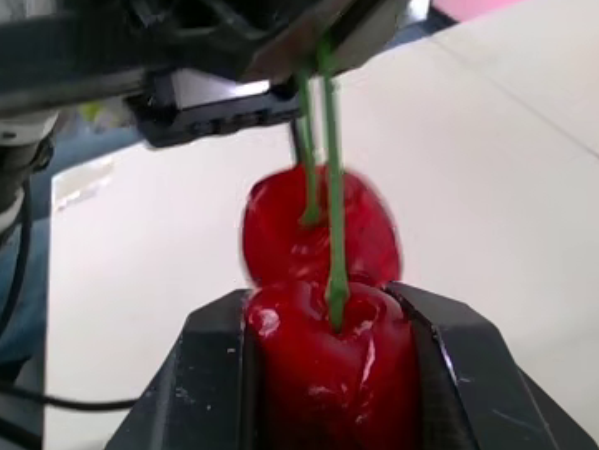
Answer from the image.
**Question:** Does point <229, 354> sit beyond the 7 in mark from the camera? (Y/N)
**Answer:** N.

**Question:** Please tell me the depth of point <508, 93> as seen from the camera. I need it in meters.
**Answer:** 0.531 m.

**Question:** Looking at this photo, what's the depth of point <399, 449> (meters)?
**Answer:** 0.074 m.

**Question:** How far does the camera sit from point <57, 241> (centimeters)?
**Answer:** 52.8 cm.

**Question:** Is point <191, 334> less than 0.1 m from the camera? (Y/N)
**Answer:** Y.

